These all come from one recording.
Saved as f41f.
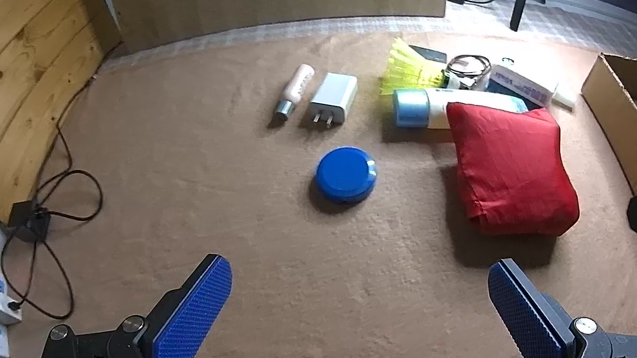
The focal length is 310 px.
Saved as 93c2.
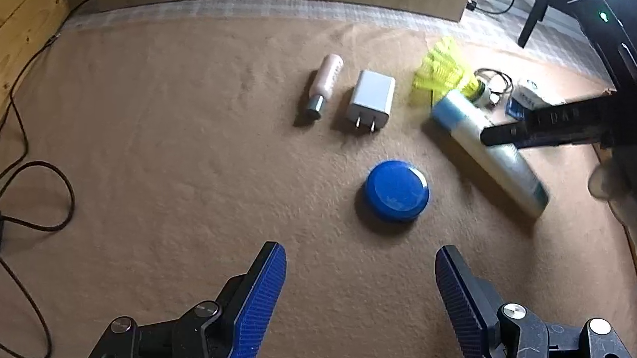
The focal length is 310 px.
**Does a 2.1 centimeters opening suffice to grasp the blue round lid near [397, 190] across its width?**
No.

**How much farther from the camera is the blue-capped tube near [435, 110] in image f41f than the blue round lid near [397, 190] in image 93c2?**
4.3 centimeters.

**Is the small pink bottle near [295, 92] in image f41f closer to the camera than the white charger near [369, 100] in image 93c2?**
No.

